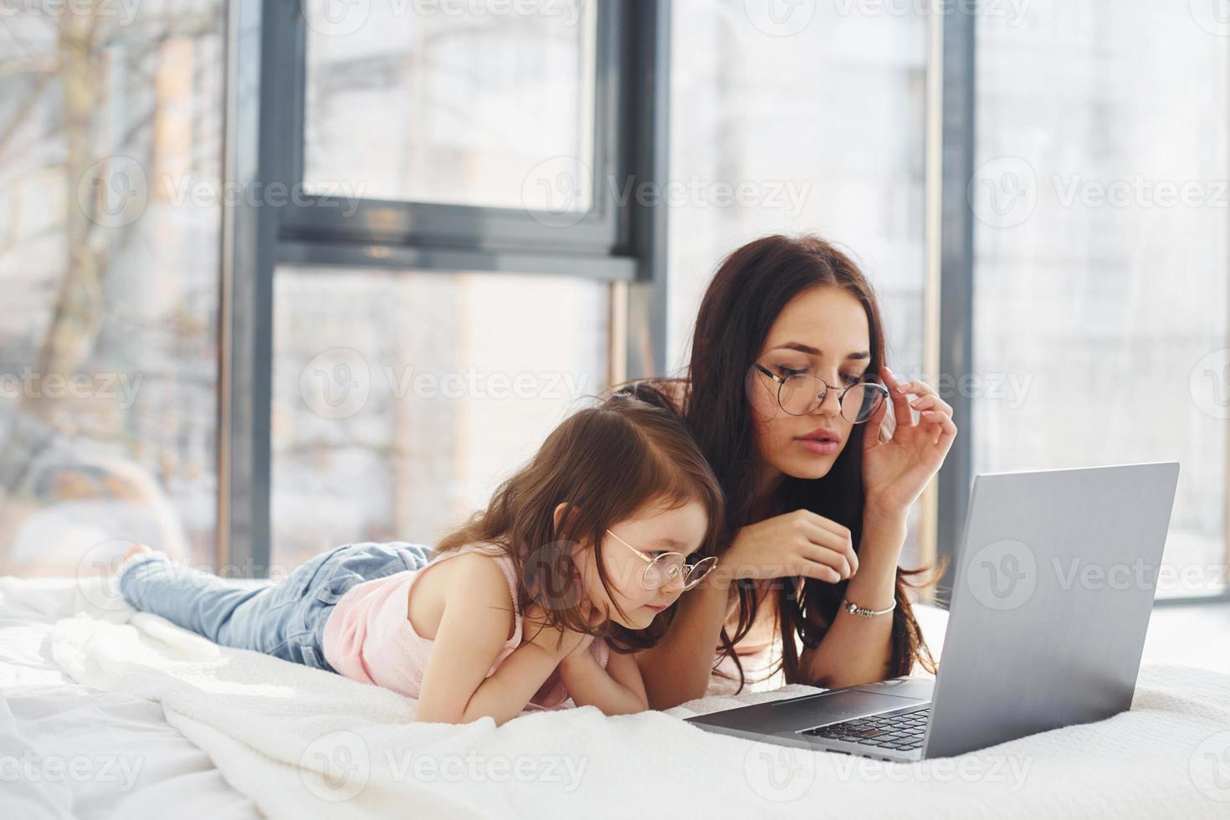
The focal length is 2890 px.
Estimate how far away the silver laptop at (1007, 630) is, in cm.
229.5
